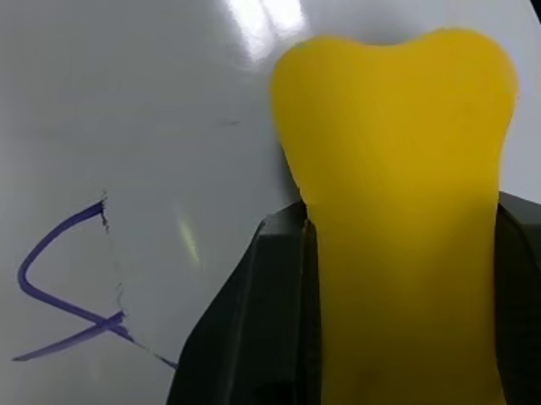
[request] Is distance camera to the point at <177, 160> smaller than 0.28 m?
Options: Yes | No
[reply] Yes
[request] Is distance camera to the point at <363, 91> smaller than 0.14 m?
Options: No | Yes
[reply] Yes
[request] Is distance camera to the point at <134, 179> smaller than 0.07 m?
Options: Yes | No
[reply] No
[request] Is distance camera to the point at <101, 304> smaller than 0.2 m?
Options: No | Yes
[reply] Yes
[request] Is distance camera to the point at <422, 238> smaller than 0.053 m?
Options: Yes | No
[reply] No
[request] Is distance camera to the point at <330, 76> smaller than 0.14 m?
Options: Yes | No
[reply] Yes
